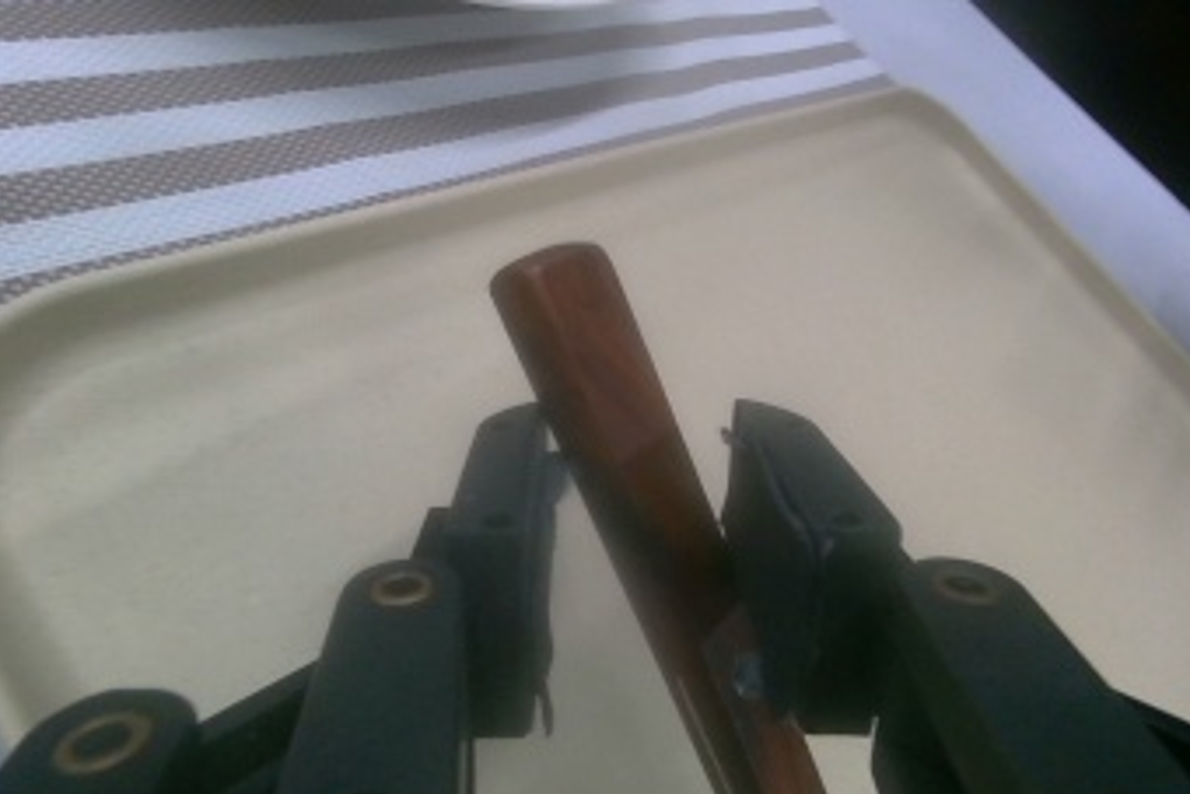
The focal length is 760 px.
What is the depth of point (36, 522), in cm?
11.0
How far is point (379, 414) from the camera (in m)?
0.144
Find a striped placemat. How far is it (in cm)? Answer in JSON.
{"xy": [68, 138], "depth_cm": 14.7}
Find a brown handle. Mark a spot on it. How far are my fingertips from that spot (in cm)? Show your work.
Where the fingertips would meet: pixel (632, 470), depth ≈ 11.4 cm
Brown handle: pixel (558, 292), depth ≈ 8.6 cm
Forward = object depth − fingertip depth = 8.6 − 11.4 = -2.8 cm
Right of the fingertips ≈ -1.1 cm
Down from the fingertips ≈ -2.2 cm
Distance = √(forward² + right² + down²) = √((-2.8)² + (-1.1)² + (-2.2)²) = 3.7 cm
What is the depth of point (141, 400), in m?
0.125
